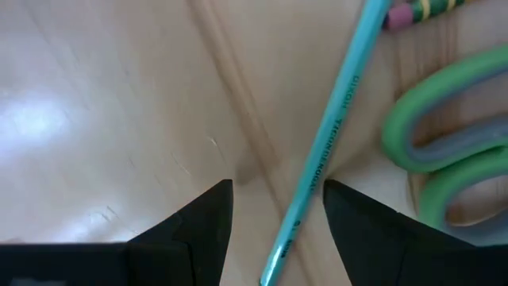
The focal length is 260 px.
<question>If the green-handled scissors at pixel (444, 119) started tipping sideways toward the teal pen at pixel (333, 119), which side of the green-handled scissors at pixel (444, 119), left or right as the camera sees it, would need a brace?</question>
<answer>left</answer>
<question>Taking leftward in the camera view as positive, is the sideways position of the green-handled scissors at pixel (444, 119) minus that of the gripper positive or negative?</question>
<answer>negative</answer>
<question>With columns numbered from the right edge, is the column shift that would bring the teal pen at pixel (333, 119) to the centre negative or positive?</question>
<answer>positive</answer>
